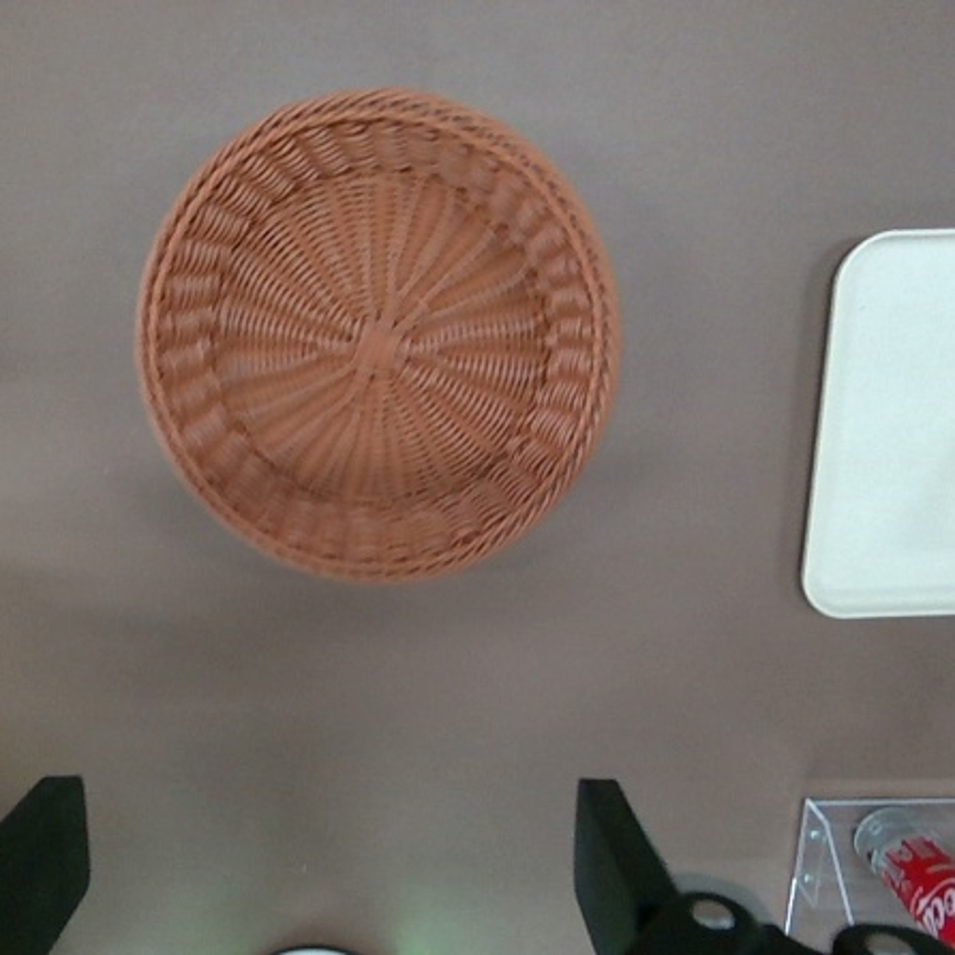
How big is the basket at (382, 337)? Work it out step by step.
Physical size: about 28.9 cm
Edge pixels: (207, 163), (550, 506)
Apparent size = sqrt((550 - 207)^2 + (506 - 163)^2) = 485 px
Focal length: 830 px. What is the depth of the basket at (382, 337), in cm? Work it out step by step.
Depth = focal length * physical size / apparent size = 830 * 28.9 / 485 = 49.5 cm
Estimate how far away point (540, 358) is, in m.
0.541
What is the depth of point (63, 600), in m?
0.612
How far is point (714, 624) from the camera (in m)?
0.613
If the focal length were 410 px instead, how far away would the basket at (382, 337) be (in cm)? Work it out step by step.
Depth = focal length * physical size / apparent size = 410 * 28.9 / 485 = 24.4 cm
